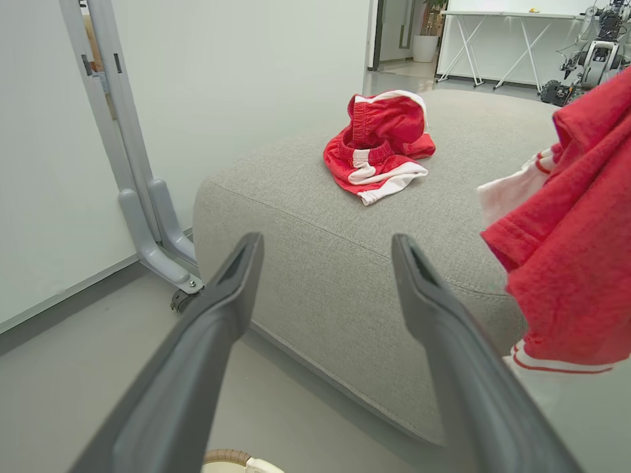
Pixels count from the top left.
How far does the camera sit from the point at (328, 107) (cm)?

Estimated at 116.7 centimetres.

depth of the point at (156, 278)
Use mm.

I'd estimate 792 millimetres.

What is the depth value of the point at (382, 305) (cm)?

It's about 35.6 centimetres away.

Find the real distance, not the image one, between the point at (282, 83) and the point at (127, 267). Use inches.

26.3 inches or so.

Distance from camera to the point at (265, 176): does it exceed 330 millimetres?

Yes.

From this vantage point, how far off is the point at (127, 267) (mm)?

Its depth is about 824 millimetres.

